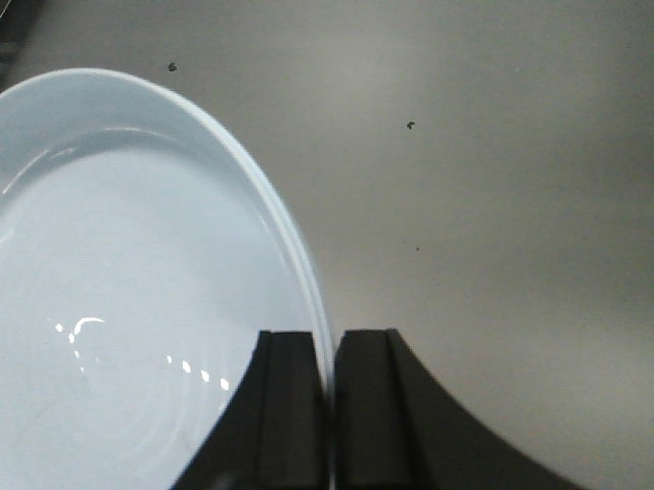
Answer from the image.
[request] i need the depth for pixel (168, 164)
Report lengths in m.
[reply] 0.147
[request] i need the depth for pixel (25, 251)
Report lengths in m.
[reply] 0.164
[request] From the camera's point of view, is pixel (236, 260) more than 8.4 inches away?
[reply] No
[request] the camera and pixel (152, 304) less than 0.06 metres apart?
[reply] No
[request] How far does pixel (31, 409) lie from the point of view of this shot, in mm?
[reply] 161
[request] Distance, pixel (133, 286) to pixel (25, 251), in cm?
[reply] 4.1
